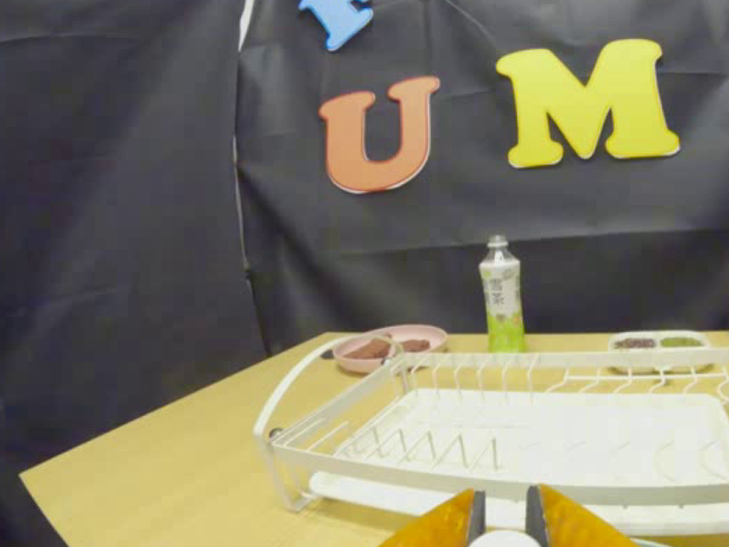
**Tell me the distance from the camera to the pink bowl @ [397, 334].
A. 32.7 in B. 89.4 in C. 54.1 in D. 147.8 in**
A

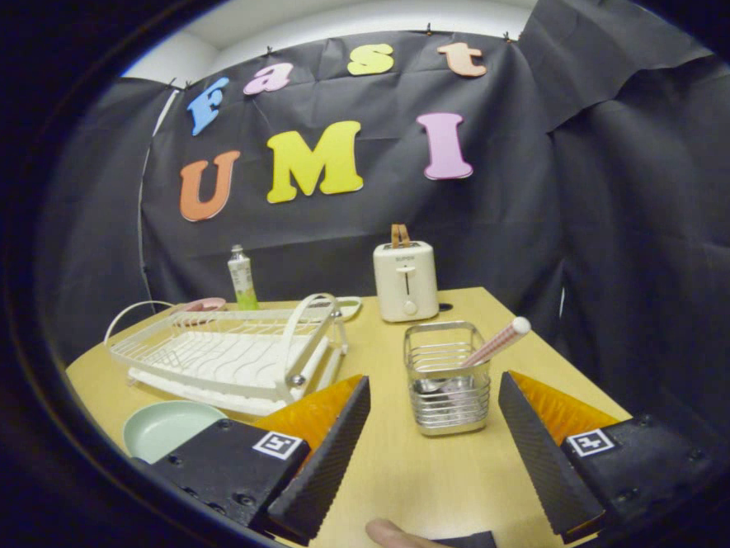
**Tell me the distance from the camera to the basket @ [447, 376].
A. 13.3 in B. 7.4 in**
B

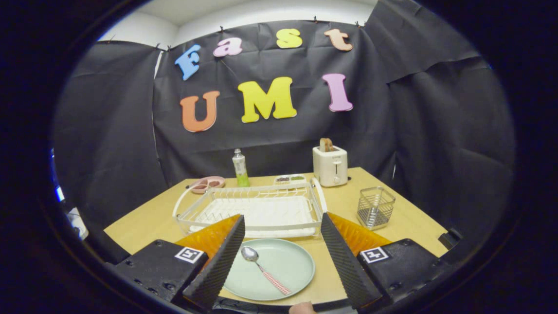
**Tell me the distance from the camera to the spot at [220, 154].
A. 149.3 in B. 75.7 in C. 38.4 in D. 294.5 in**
C

